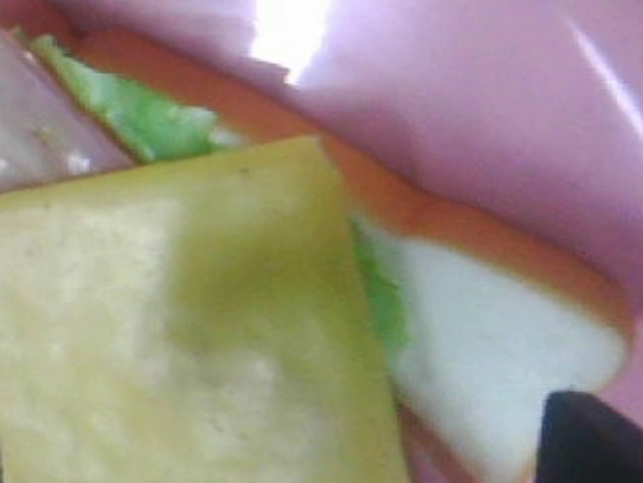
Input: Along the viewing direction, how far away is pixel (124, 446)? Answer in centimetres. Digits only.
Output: 16.2
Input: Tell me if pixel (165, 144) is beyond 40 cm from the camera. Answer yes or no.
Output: no
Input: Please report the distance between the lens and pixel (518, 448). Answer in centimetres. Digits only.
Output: 15.9
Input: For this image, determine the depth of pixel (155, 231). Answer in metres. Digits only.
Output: 0.150
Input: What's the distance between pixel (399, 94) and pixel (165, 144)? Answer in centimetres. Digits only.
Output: 4.0
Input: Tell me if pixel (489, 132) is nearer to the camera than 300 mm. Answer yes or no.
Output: yes
